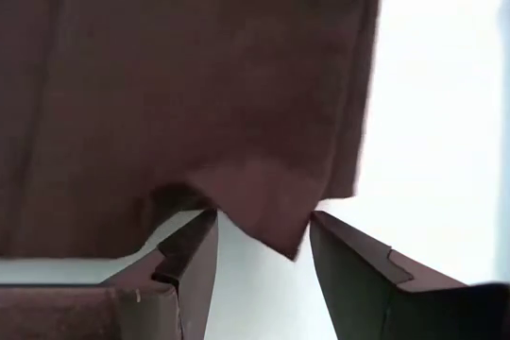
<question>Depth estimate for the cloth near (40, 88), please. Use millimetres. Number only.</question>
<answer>127</answer>
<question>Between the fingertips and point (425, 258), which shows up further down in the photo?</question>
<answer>point (425, 258)</answer>
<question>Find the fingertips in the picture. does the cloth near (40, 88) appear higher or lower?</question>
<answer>higher</answer>
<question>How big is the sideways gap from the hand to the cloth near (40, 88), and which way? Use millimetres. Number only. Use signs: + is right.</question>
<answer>-92</answer>
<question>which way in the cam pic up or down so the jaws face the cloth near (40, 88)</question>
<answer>up</answer>
